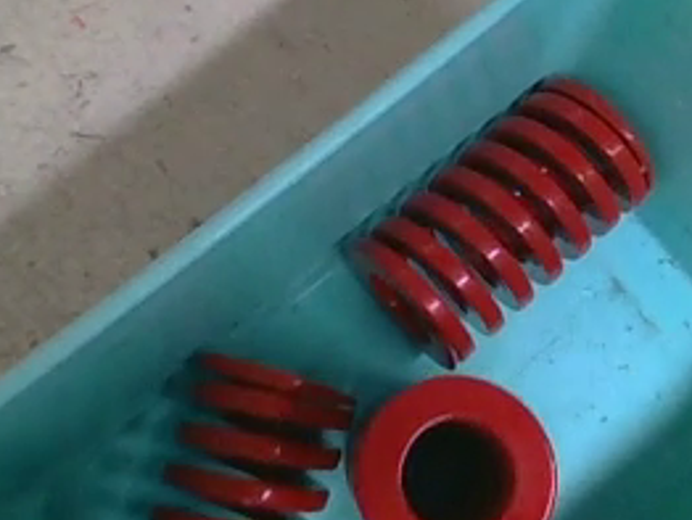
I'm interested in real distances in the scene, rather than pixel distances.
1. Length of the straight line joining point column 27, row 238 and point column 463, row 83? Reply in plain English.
Approximately 99 millimetres.
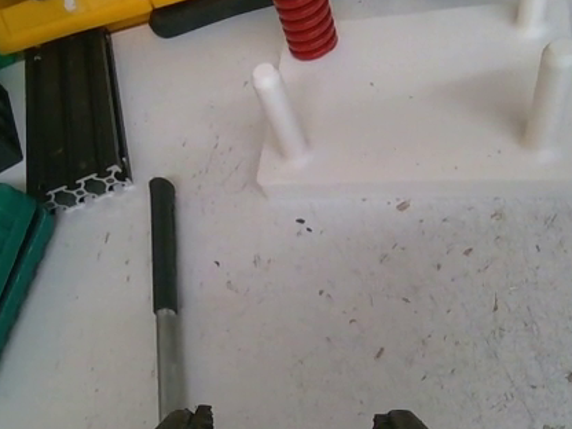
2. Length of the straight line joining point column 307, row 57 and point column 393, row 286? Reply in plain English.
Approximately 147 millimetres.
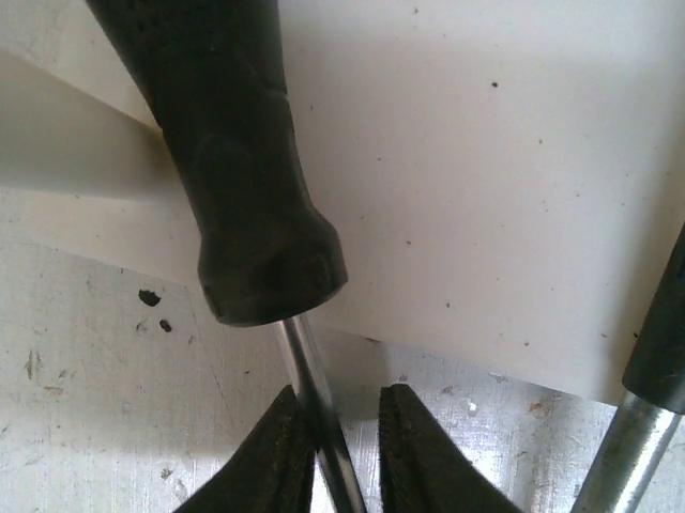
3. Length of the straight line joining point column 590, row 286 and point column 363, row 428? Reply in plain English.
Approximately 60 millimetres.
